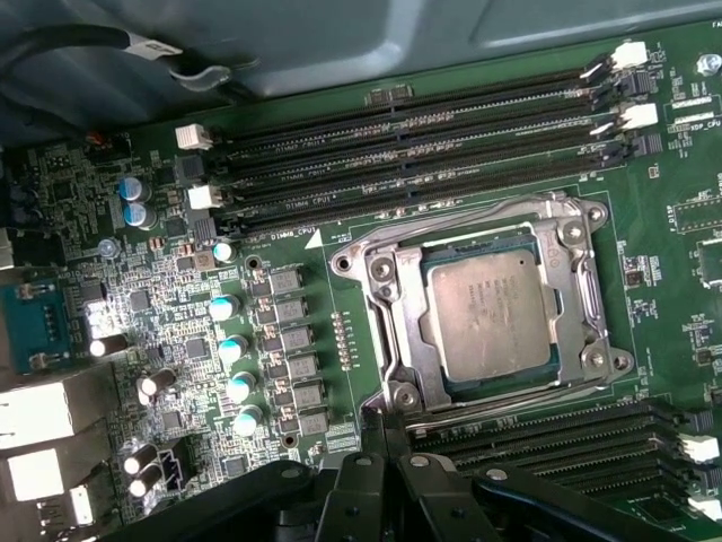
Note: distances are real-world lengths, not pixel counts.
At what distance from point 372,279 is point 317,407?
0.051m

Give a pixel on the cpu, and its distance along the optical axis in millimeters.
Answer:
(490, 311), 159 millimeters

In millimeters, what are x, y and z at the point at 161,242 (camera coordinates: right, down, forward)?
(-72, -14, 163)

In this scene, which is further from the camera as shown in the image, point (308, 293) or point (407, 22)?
point (308, 293)

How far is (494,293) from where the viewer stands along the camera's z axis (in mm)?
159

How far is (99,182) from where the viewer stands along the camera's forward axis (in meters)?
0.163

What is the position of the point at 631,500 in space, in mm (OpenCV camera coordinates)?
(101, 82, 163)

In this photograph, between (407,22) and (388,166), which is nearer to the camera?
(407,22)

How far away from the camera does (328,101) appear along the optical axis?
0.534ft

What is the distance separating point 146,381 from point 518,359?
0.430 feet

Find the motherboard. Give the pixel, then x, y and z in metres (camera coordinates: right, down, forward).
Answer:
(169,181), at (-0.069, -0.036, 0.163)

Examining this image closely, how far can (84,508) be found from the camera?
0.492 ft

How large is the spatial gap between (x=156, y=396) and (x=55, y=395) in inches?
1.39

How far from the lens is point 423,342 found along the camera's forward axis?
15.9cm

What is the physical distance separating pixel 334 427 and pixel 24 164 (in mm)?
149

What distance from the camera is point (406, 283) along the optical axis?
159mm

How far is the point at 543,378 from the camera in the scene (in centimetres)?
16.4

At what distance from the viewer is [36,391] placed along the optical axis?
13.4 centimetres
